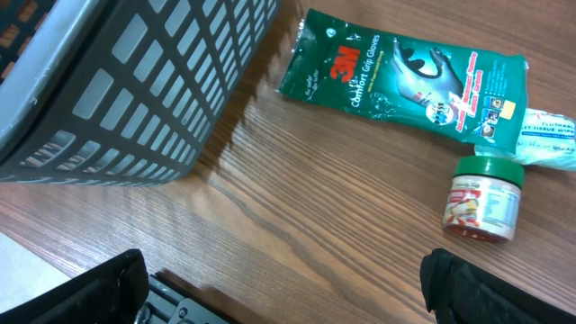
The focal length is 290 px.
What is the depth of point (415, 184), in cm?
37.3
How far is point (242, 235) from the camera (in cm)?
36.7
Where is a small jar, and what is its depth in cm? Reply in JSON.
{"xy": [481, 214], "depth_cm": 30.5}
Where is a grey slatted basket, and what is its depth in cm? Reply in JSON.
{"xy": [121, 115], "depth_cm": 18.3}
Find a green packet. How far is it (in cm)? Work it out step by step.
Position in the image: (443, 88)
Opposite edges: (294, 55), (526, 106)
Size in pixels = sqrt((526 - 294)^2 + (106 - 55)^2) = 238 px
True size ≈ 29.4 cm
Depth = focal length * true size / size in pixels = 290 * 29.4 / 238 = 35.8 cm
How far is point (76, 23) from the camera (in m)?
0.11
